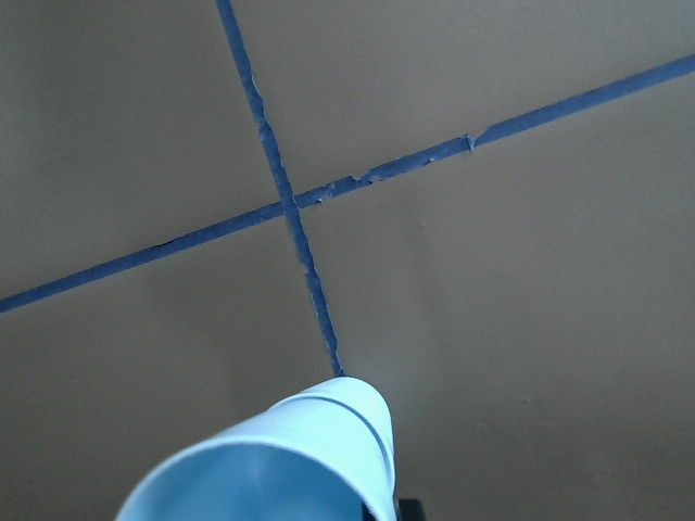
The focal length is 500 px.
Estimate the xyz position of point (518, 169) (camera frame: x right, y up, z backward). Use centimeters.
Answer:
(10.6, 5.6, -31.4)

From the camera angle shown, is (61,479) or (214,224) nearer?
(214,224)

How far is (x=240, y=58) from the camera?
347 mm

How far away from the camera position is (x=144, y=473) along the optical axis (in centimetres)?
36.3

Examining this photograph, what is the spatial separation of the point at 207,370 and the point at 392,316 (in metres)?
0.136

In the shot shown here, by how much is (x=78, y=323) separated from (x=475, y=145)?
30.9 centimetres

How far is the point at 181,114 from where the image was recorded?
1.167ft

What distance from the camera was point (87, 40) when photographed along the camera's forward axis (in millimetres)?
369

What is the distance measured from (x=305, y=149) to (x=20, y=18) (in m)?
0.249

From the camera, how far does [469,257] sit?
12.58 inches

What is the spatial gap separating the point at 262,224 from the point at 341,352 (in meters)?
0.103

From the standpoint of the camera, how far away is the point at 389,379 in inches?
12.94

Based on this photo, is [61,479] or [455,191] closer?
[455,191]

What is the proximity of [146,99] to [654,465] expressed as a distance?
0.411 meters

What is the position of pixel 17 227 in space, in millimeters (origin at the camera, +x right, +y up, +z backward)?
(-251, 24, -381)

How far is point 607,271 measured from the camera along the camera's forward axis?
305 mm

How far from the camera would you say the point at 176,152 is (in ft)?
1.170

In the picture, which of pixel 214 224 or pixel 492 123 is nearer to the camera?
pixel 492 123

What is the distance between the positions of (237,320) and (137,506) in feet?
0.636

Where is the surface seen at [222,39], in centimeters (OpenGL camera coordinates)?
(-8.8, 15.3, -34.9)

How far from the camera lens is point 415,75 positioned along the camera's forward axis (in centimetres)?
32.6
